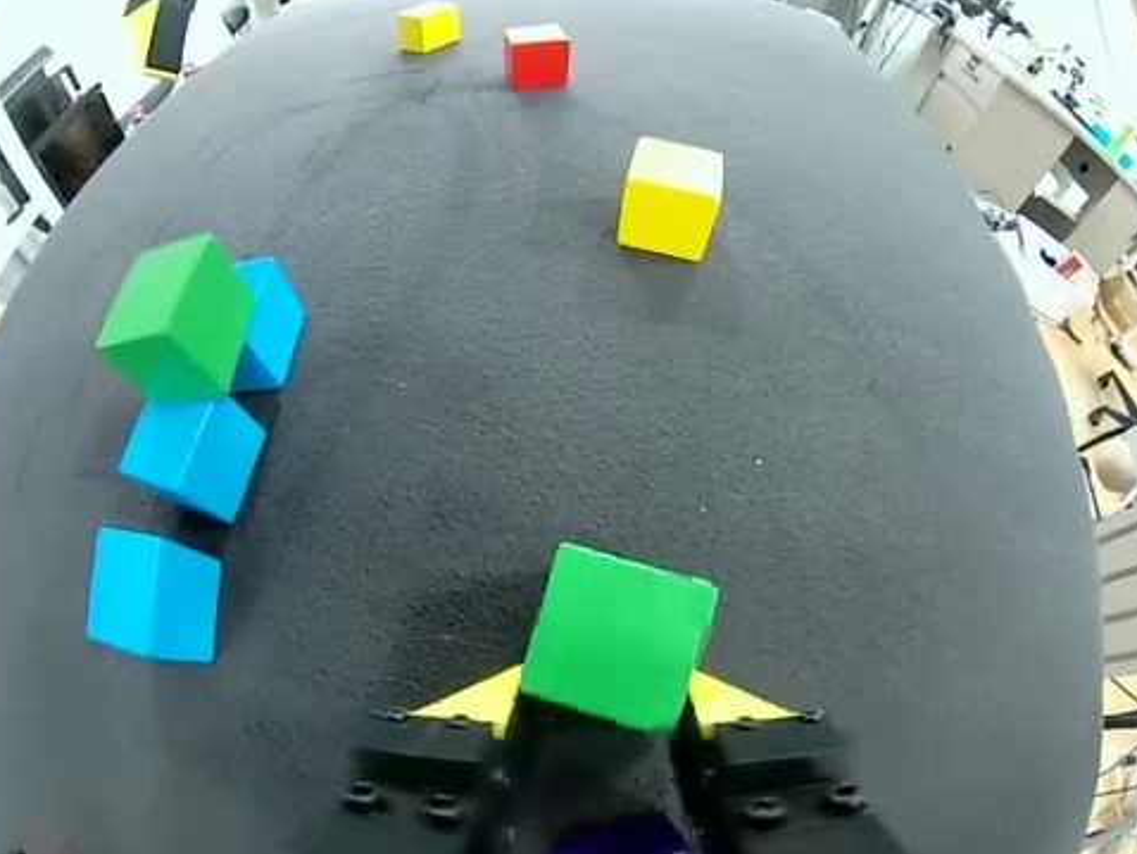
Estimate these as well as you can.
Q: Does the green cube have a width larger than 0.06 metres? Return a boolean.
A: False
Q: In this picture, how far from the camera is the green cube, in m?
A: 0.089 metres.
